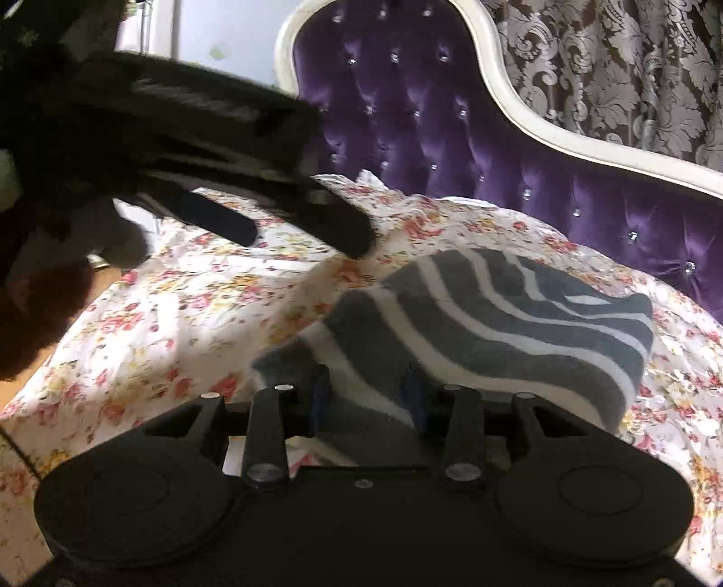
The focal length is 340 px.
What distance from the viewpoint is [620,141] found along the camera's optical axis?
0.354m

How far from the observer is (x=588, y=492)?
0.140 ft

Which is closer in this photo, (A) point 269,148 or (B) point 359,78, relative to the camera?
(A) point 269,148

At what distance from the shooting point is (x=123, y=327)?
0.236 metres

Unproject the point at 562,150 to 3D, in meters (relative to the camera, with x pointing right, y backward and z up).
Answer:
(0.300, -0.417, 0.224)

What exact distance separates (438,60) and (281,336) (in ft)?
1.889

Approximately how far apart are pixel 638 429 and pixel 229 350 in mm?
274

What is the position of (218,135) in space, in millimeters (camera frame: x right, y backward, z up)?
(-32, -62, 35)

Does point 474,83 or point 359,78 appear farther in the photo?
point 359,78

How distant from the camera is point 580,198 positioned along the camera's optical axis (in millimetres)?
397

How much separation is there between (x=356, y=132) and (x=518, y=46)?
357 millimetres

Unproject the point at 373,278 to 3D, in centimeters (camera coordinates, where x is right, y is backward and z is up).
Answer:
(0.7, -29.4, 1.6)

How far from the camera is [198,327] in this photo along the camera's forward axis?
0.233m

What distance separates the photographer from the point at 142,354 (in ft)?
0.691

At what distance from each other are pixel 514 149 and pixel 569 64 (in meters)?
0.200

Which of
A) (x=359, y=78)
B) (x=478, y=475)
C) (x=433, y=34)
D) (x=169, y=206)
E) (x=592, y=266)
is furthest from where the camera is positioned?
(x=359, y=78)

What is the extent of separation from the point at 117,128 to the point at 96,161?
0.015m

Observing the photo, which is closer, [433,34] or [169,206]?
[169,206]

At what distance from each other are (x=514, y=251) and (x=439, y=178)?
10.46 inches

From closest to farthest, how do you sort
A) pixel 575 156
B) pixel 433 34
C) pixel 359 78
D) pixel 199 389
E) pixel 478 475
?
pixel 478 475 < pixel 199 389 < pixel 575 156 < pixel 433 34 < pixel 359 78

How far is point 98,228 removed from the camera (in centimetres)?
8.4

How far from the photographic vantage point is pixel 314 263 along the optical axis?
1.007ft

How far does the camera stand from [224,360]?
206mm
